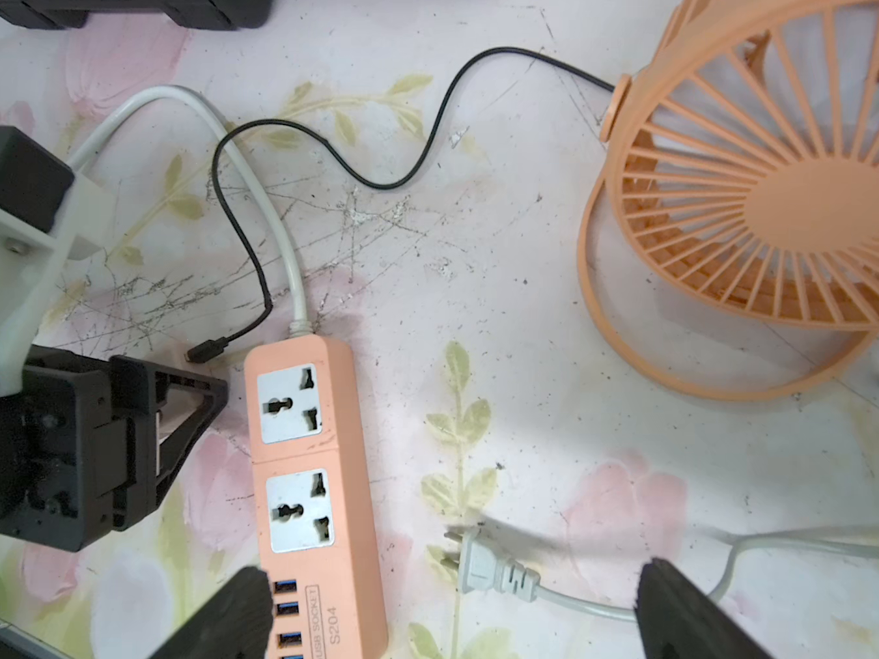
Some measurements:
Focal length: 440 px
Give the horizontal offset in the image from the fingertips to the peach power strip. Answer: 6.8 cm to the left
How far must the jaws travel forward to reach the level of the orange fan? Answer: 6.6 cm
How far to go forward till I'm level with the peach power strip? Answer: 9.6 cm
For the orange fan, what's the left/right correction for the gripper? Answer: 10.5 cm to the right
